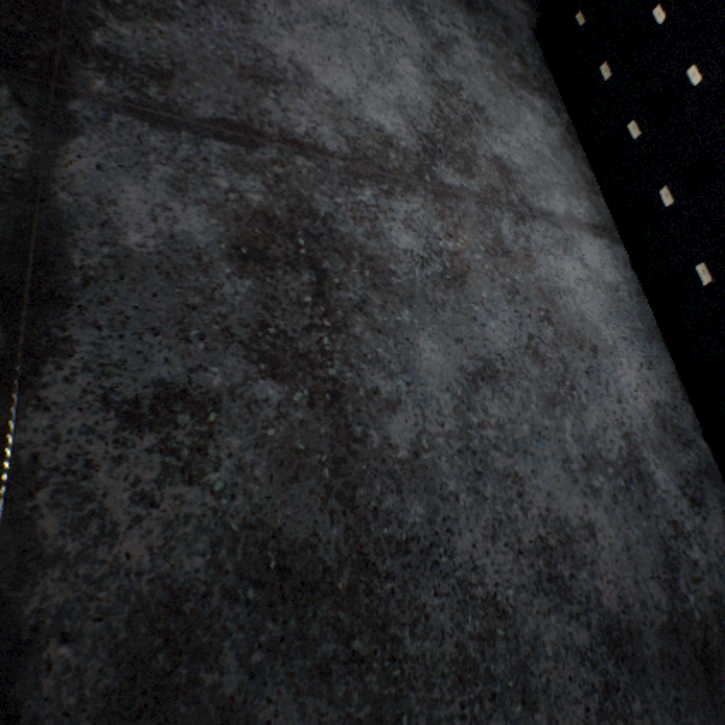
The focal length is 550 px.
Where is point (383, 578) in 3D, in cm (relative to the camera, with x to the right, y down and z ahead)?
(5, 47, 125)

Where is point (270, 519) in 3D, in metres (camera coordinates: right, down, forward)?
(-0.18, 0.32, 1.20)

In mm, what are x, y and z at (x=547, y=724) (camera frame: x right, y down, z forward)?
(429, 826, 1271)

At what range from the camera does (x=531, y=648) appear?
133 centimetres

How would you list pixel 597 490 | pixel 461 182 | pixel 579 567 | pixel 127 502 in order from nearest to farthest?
pixel 127 502
pixel 579 567
pixel 597 490
pixel 461 182

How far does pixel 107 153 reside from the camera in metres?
1.39

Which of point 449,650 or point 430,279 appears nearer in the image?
point 449,650

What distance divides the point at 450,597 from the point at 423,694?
0.20 meters

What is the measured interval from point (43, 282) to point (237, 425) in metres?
0.49

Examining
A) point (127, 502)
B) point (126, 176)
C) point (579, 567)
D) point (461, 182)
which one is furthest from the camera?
point (461, 182)

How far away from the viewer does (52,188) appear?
50.9 inches

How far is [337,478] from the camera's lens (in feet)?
4.26

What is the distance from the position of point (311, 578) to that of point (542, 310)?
122 cm

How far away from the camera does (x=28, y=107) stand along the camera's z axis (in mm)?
1352

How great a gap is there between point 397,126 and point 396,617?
5.30 ft

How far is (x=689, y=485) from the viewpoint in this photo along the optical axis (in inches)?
73.5

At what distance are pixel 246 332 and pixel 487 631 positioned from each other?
0.90 meters

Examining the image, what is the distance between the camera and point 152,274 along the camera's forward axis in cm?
131

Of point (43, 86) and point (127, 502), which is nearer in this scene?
point (127, 502)

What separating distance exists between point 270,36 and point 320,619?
70.6 inches

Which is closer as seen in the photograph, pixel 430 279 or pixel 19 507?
pixel 19 507

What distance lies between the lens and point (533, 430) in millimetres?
1639

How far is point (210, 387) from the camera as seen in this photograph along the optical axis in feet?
4.13
